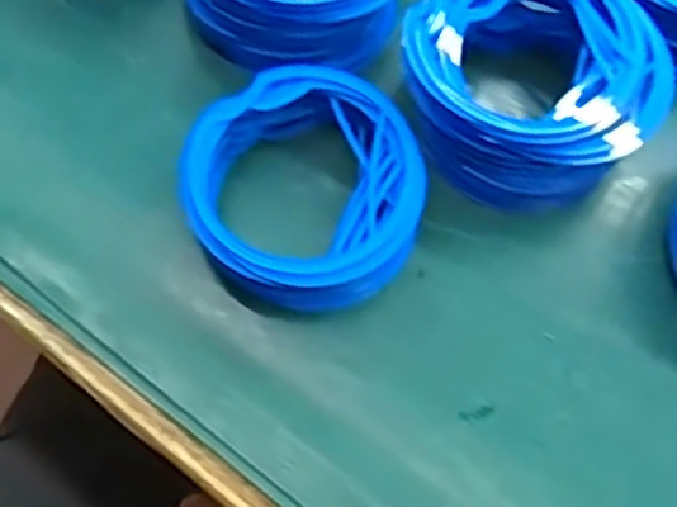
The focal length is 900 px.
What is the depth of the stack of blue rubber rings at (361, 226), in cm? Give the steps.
Edges: (178, 188), (427, 188)
True size ≈ 10.7 cm
Size in the image = 427 - 178 = 249 px
Distance = focal length × true size / size in the image = 900 × 10.7 / 249 = 38.7 cm
